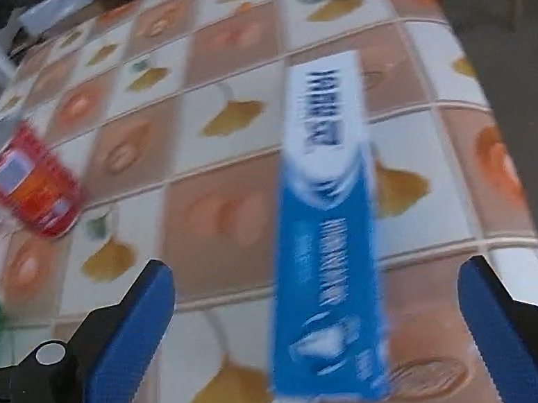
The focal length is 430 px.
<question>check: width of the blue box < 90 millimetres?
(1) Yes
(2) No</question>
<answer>(1)</answer>
